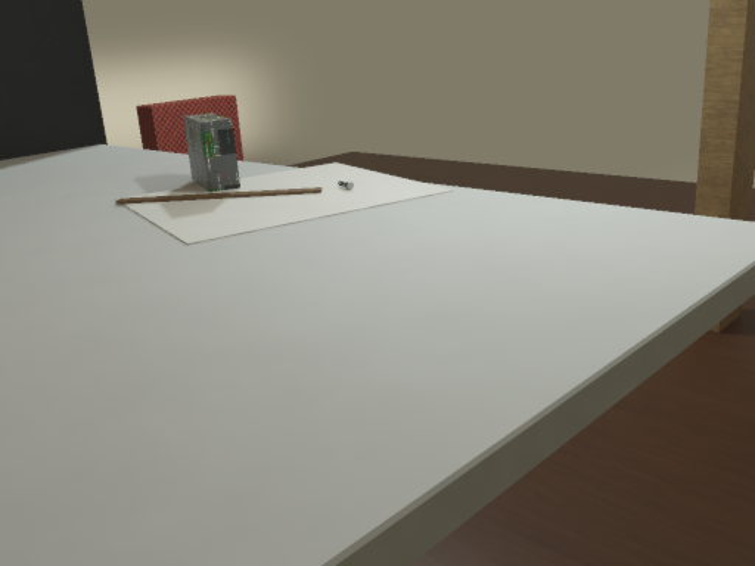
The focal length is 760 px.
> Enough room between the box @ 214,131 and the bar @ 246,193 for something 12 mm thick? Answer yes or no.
yes
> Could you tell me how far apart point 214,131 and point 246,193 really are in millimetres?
92 mm
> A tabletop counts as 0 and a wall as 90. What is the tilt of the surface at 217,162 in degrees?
90°
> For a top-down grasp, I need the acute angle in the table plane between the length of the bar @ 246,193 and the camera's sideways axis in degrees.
2°
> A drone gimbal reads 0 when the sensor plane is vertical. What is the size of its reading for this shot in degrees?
19°
